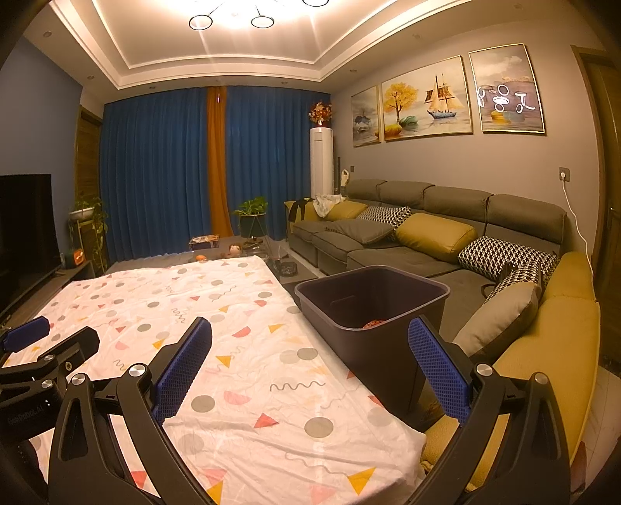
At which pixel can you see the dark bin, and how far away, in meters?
(372,307), 0.544 meters

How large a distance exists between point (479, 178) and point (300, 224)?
6.287 ft

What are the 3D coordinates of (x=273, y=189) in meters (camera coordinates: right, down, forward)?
(-0.525, -0.944, 3.393)

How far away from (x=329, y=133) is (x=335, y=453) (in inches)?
141.08

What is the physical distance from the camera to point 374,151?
2.691 m

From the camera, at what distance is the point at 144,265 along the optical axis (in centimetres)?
256.8

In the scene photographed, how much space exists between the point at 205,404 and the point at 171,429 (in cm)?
6.0

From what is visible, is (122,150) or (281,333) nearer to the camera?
(281,333)

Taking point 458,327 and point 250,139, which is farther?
point 250,139

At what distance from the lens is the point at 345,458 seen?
0.171 m

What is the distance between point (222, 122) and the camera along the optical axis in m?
2.846

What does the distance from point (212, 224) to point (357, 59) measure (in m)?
2.871

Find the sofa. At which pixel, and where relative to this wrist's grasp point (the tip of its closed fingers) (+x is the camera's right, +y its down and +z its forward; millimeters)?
[448,202], offset (1111, -453, 1536)

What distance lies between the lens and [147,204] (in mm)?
2686

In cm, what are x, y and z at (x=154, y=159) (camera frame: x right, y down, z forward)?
(-210.0, -128.3, 257.9)

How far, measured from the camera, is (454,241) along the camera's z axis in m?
1.384

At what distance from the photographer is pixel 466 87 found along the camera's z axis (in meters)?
1.328

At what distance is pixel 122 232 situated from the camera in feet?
8.506

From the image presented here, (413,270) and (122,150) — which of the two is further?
(122,150)
